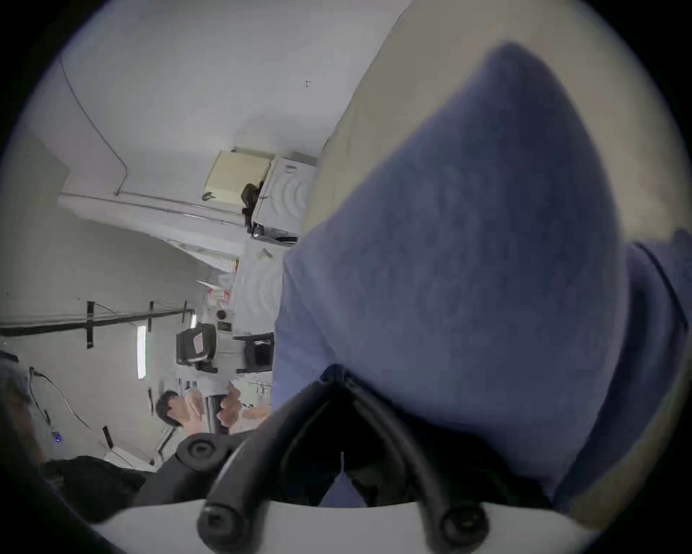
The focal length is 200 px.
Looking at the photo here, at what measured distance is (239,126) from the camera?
1098 millimetres

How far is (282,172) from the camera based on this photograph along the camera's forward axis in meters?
1.28

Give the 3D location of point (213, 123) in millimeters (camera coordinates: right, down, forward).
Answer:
(-988, -1147, 1027)

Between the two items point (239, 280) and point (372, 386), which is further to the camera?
point (239, 280)

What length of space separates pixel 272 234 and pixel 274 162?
54.9 cm

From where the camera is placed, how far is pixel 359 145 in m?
0.28

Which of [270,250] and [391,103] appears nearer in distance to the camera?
[391,103]

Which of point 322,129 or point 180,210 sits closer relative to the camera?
point 322,129

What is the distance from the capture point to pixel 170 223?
1652 millimetres

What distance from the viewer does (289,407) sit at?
0.222 ft

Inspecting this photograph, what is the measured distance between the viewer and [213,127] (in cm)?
107.3

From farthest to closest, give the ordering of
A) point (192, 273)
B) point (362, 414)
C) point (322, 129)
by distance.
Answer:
point (192, 273), point (322, 129), point (362, 414)

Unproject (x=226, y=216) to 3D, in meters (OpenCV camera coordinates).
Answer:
(-1.283, -0.652, 1.910)

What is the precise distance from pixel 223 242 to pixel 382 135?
224.5 cm

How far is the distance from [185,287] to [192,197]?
287.0cm

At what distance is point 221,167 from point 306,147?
68.0cm

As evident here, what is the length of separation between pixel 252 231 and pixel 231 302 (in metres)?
0.49

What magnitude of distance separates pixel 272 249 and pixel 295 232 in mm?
182

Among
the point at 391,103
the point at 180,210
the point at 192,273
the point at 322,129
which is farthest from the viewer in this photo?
the point at 192,273

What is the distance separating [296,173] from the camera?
1.31 meters

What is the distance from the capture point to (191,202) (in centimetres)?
178.7

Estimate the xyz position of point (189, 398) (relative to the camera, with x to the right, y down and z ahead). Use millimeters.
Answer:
(-228, 176, 205)

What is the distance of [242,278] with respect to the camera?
114.5 cm
